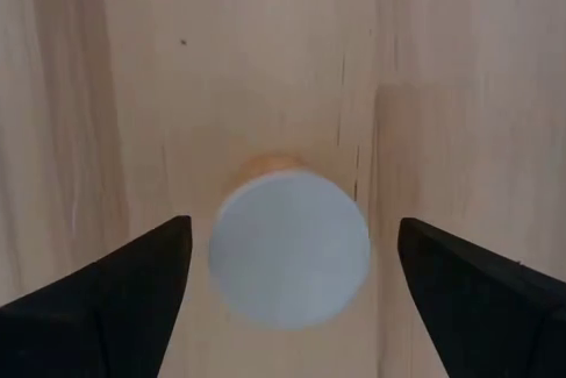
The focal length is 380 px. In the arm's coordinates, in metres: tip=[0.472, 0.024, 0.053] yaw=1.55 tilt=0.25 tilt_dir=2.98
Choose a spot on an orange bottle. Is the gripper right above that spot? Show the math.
Orange bottle: at (289, 250)
Going straight down, the gripper lands at: (303, 237)
Error right in the image ~ -0.004 m
Error up in the image ~ -0.004 m
Image right, in the arm's axes = (cos(yaw), sin(yaw)) = (cos(1.55), sin(1.55)) = (0.021, 1.000)
Image up, in the arm's axes = (-sin(yaw), cos(yaw)) = (-1.000, 0.021)
Move = error right * image right + error up * image up = -0.004 * (0.021, 1.000) + (-0.004) * (-1.000, 0.021) = (0.004, -0.004) m
New position = tip + move = (0.472, 0.024) + (0.004, -0.004) = (0.476, 0.020) m
Length of the move = sqrt(0.004**2 + (-0.004)**2) = 0.006 m
Lined up (within 0.02 m)? 0.006 < 0.02, so yes
